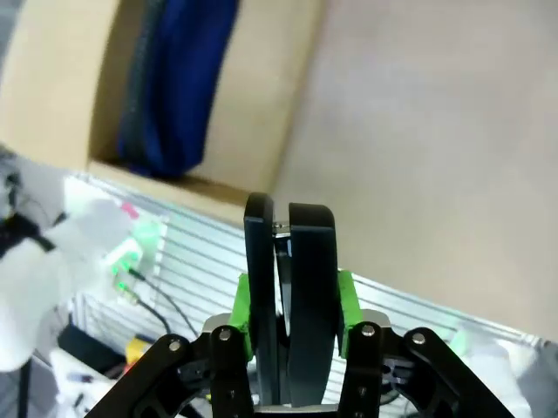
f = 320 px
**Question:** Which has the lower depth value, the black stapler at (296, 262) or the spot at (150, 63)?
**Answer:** the black stapler at (296, 262)

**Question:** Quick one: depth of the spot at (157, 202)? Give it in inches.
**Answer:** around 20.9 in

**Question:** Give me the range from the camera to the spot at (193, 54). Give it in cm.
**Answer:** around 27.4 cm

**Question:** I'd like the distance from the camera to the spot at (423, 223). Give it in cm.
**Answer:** around 33.0 cm

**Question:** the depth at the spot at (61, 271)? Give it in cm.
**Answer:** around 39.0 cm

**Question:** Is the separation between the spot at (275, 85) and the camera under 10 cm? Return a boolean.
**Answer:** false

